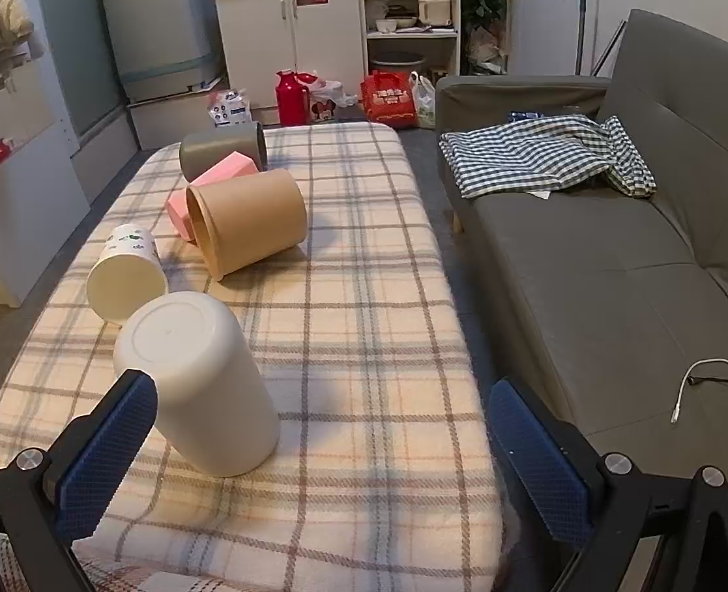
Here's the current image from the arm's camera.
What's the distance from my viewpoint to the pink faceted cup at x=181, y=214, in cm? A rough figure will do. Say it as you would aloud.
thirty-five centimetres
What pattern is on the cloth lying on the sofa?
A checked pattern
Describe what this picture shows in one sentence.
Several cups and a pink object sit on a cloth-covered table beside a grey sofa, with a gripper's two jaws in the foreground.
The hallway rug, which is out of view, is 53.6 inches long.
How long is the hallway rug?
53.6 inches
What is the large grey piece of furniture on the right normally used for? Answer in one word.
Sitting
